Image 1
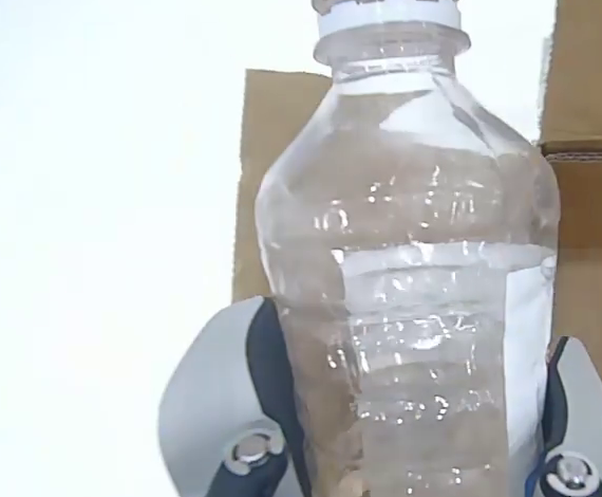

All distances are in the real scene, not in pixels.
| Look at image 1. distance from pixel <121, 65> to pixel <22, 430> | 31.2 cm |
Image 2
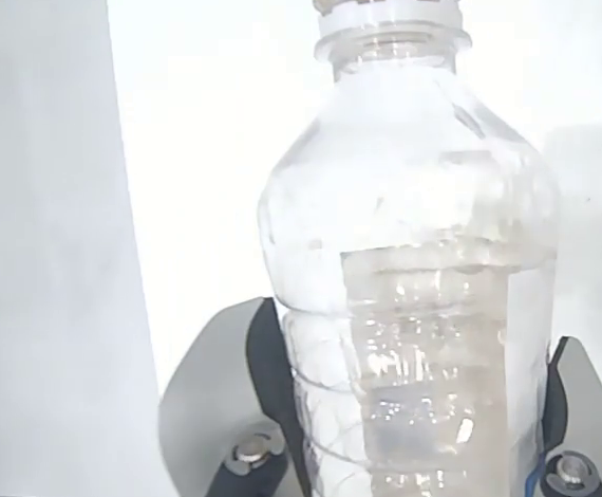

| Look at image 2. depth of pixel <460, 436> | 9.3 cm |
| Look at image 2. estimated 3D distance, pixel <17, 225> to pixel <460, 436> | 152.4 cm |
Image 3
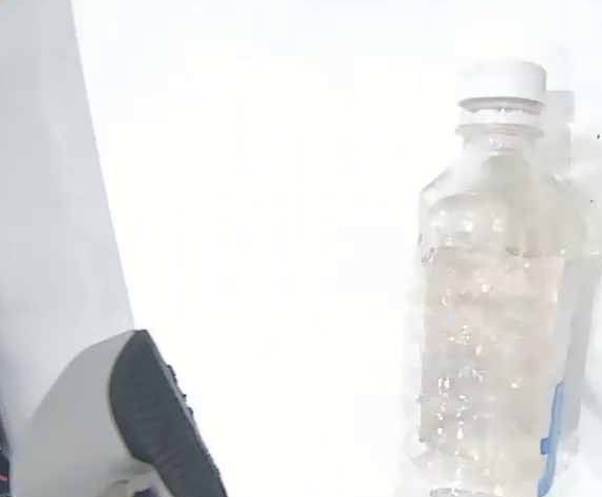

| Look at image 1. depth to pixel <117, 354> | 43.1 cm |
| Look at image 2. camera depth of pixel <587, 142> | 22.2 cm |
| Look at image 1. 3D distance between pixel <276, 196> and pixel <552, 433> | 7.4 cm |
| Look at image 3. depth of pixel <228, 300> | 30.3 cm |
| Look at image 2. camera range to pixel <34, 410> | 146.9 cm |
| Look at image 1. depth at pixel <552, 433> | 9.3 cm |
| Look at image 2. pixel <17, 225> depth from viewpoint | 143.3 cm |
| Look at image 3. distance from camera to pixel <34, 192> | 145.6 cm |
